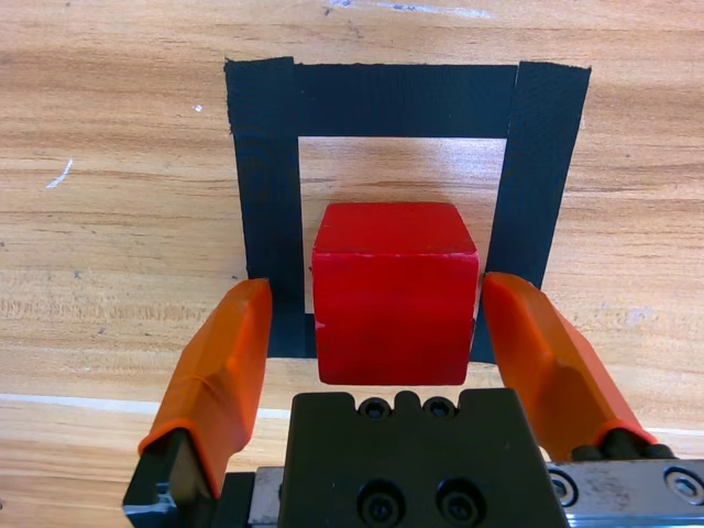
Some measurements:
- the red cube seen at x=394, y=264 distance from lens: 10.2 cm
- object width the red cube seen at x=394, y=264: 3.9 cm
